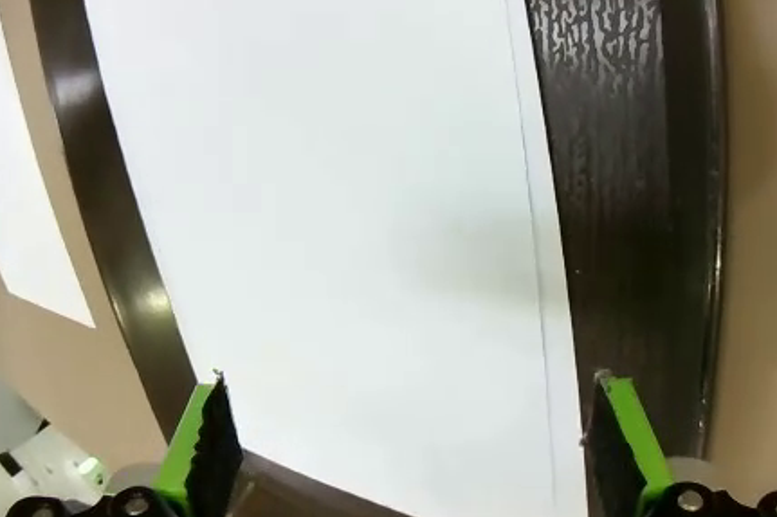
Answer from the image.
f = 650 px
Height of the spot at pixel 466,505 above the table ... 0.0 cm
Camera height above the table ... 15.3 cm
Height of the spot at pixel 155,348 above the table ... 1.6 cm
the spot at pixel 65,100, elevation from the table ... 2.3 cm
